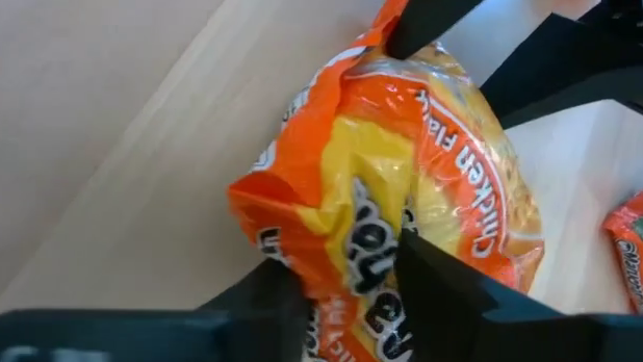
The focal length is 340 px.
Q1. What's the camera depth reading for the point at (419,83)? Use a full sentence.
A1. From where the picture was taken, the point at (419,83) is about 93 millimeters away.

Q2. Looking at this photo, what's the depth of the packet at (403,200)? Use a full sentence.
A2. The packet at (403,200) has a depth from the camera of 84 millimeters.

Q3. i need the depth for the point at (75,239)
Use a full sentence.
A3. Seen from the camera, the point at (75,239) lies at a depth of 82 millimeters.

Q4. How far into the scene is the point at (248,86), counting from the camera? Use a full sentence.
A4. The depth of the point at (248,86) is 107 millimeters.

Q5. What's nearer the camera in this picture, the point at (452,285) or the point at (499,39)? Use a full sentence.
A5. Of the point at (452,285) and the point at (499,39), the one in front from the camera's view is the point at (452,285).

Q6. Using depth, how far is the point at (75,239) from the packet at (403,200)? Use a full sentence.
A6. The real-world distance between the point at (75,239) and the packet at (403,200) is approximately 82 millimeters.

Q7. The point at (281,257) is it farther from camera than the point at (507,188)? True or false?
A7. false

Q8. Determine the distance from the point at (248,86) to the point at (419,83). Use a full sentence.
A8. The point at (248,86) and the point at (419,83) are 52 millimeters apart.

